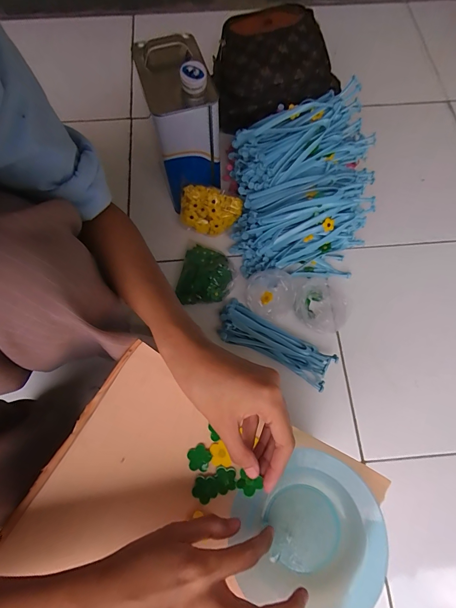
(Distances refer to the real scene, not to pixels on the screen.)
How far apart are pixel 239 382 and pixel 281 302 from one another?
1.209 ft

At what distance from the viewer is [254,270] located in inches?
24.28

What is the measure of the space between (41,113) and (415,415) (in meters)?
0.645

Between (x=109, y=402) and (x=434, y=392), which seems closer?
(x=109, y=402)

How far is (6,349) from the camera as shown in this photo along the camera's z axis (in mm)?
224

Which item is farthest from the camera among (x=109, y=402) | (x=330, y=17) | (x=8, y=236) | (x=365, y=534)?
(x=330, y=17)

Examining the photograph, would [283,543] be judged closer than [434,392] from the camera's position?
Yes

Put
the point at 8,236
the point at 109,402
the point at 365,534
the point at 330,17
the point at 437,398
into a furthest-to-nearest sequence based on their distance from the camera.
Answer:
the point at 330,17 > the point at 437,398 > the point at 109,402 > the point at 365,534 > the point at 8,236

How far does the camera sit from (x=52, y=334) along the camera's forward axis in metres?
0.233

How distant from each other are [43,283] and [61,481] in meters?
0.202

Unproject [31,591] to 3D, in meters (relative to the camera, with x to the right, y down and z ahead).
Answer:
(-0.135, 0.197, 0.218)

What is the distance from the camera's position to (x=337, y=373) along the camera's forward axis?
21.94 inches

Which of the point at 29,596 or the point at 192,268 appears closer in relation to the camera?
the point at 29,596

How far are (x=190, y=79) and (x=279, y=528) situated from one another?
545 mm

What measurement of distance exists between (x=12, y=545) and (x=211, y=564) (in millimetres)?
177

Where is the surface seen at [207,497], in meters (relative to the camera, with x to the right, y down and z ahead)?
(-0.019, 0.179, 0.293)

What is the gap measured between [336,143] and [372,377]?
1.389ft

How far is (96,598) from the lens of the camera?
0.214m

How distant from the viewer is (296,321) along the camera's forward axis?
583 mm

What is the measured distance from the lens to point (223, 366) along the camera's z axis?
0.807ft

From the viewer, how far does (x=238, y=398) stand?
0.240m

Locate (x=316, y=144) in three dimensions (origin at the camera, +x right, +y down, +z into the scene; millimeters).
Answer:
(156, -282, 561)

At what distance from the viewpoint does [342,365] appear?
56.3 centimetres
